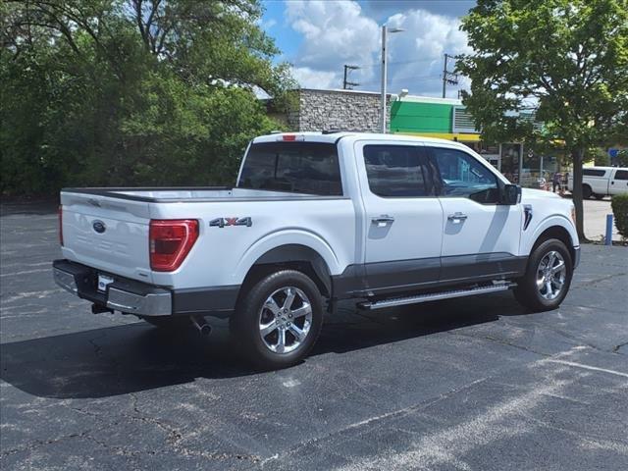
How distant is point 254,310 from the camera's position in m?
4.97

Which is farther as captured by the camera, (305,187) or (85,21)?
(85,21)

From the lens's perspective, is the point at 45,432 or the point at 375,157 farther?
the point at 375,157

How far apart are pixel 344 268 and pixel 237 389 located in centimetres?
139

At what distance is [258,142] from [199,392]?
2.83 meters

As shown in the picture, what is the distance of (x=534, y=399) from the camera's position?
454 centimetres

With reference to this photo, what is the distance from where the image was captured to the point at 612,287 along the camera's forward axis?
894cm

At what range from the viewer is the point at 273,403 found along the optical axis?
14.8 feet

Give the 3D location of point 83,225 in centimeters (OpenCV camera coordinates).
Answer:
(-194, -9, 543)

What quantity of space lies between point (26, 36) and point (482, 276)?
75.5 ft

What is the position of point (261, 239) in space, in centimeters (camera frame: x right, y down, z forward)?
(-40, 3, 497)

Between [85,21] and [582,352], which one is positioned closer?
[582,352]

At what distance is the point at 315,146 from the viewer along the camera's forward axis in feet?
19.6

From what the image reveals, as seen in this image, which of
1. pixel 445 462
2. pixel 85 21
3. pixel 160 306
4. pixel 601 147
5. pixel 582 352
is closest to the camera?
pixel 445 462

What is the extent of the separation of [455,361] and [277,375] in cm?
153

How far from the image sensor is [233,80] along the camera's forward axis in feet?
75.2

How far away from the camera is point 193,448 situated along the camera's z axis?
3.83m

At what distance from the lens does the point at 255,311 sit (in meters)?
4.98

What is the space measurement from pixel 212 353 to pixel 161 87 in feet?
55.1

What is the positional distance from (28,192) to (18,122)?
3.90 m

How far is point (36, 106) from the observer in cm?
2505

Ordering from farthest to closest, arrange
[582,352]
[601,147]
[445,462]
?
[601,147] > [582,352] > [445,462]

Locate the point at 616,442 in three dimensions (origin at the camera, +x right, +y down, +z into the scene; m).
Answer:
(1.82, 1.24, 3.87)
